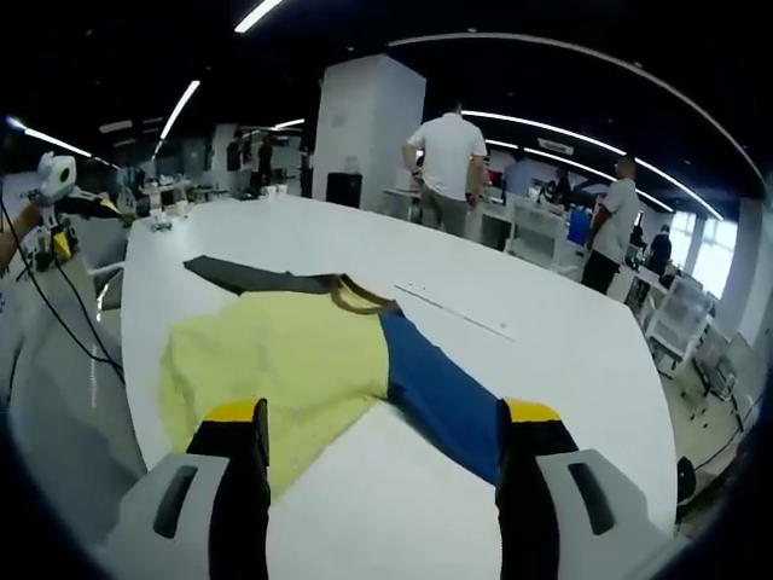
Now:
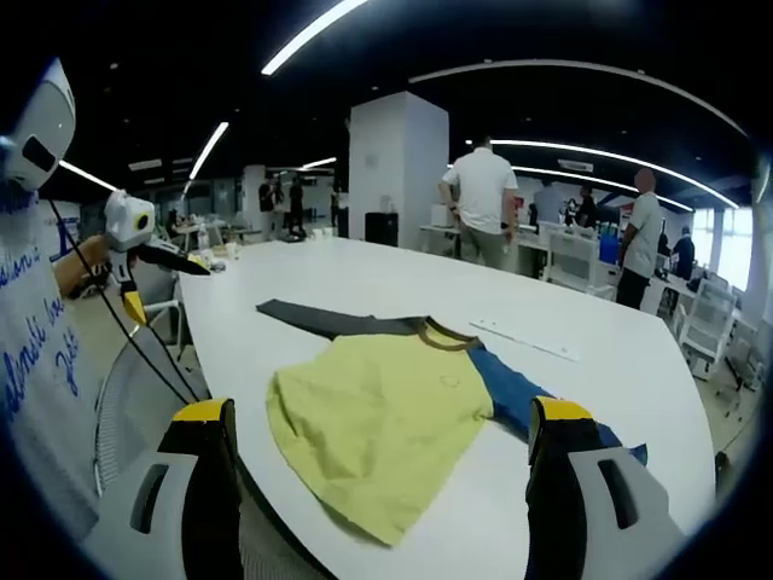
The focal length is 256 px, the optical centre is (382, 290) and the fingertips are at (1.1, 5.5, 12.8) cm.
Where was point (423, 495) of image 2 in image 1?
[288, 471]
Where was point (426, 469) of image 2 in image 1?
[295, 443]
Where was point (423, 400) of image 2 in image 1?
[309, 366]
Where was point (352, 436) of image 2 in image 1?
[222, 397]
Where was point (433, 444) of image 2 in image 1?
[309, 416]
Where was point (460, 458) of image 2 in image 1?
[337, 439]
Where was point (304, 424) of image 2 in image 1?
[182, 380]
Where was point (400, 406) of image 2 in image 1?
[285, 370]
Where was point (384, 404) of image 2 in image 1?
[267, 366]
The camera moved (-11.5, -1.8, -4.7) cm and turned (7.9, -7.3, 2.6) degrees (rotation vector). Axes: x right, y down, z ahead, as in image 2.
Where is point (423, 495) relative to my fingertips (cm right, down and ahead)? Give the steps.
In image 1: (288, 471)
Lens distortion: too large to triangulate
Estimated depth ≈ 20.9 cm
Right of the camera ≈ 4.4 cm
Down from the camera ≈ 22.2 cm
Offset = (right, down, depth) − fingertips = (4.4, 22.2, 20.9) − (1.1, 5.5, 12.8) = (3.3, 16.7, 8.1) cm
Between the fingers? no
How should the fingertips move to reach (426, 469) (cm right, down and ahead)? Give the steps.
In image 1: (295, 443)
Lens distortion: too large to triangulate
Estimated depth ≈ 24.3 cm
Right of the camera ≈ 5.2 cm
Down from the camera ≈ 20.9 cm
Offset = (right, down, depth) − fingertips = (5.2, 20.9, 24.3) − (1.1, 5.5, 12.8) = (4.1, 15.4, 11.5) cm
Between the fingers? no
